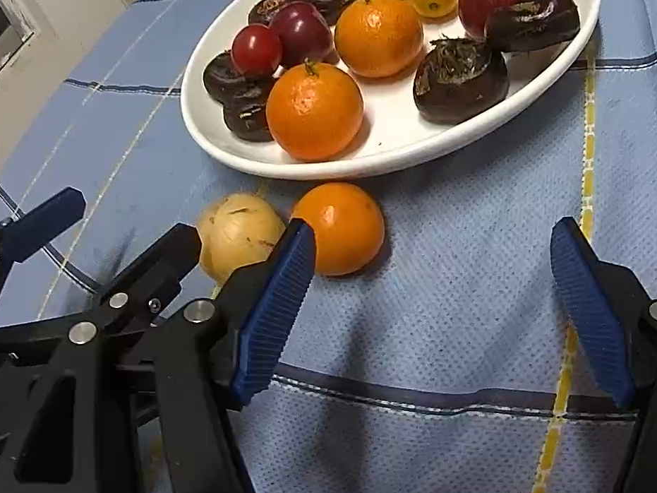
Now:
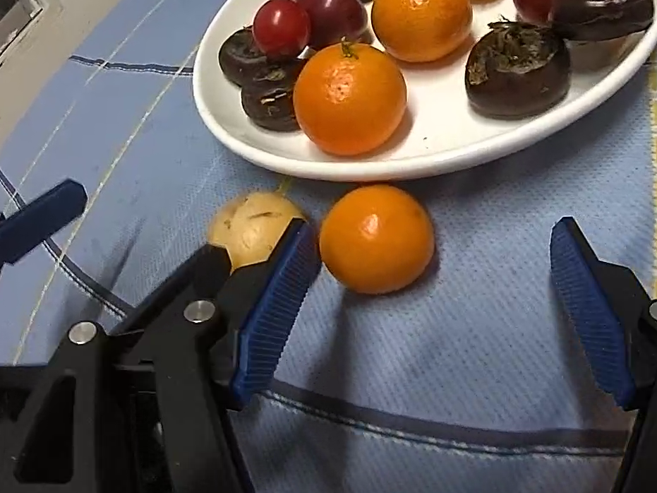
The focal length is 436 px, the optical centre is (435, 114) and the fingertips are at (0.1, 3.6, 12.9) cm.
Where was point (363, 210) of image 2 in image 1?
[321, 203]
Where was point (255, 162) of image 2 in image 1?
[236, 167]
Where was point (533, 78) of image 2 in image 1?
[470, 87]
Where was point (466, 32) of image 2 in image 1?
[417, 50]
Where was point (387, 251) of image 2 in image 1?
[342, 237]
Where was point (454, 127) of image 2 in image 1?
[405, 132]
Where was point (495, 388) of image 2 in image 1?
[439, 356]
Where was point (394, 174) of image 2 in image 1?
[348, 172]
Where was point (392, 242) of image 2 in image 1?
[346, 230]
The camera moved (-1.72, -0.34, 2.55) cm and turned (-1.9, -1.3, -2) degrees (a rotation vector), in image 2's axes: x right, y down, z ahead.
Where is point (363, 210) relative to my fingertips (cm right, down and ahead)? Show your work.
Match in image 1: (321, 203)
Lens distortion: too large to triangulate
Depth ≈ 13.3 cm
Right of the camera = (x - centre x) * depth / focal length = (363 - 435) * 13.3 / 436 = -2.2 cm
Down from the camera = (y - centre y) * depth / focal length = (210 - 114) * 13.3 / 436 = 2.9 cm
Offset = (right, down, depth) - fingertips = (-2.2, 2.9, 13.3) - (0.1, 3.6, 12.9) = (-2.3, -0.7, 0.4) cm
Is that point where the fingertips would close? maybe
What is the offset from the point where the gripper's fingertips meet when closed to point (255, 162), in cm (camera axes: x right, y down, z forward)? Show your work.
Match in image 1: (236, 167)
Lens distortion: too large to triangulate
Depth ≈ 15.3 cm
Right of the camera ≈ -6.7 cm
Down from the camera ≈ 1.8 cm
Offset = (right, down, depth) - fingertips = (-6.7, 1.8, 15.3) - (0.1, 3.6, 12.9) = (-6.8, -1.8, 2.4) cm
Is that point where the fingertips would close? no
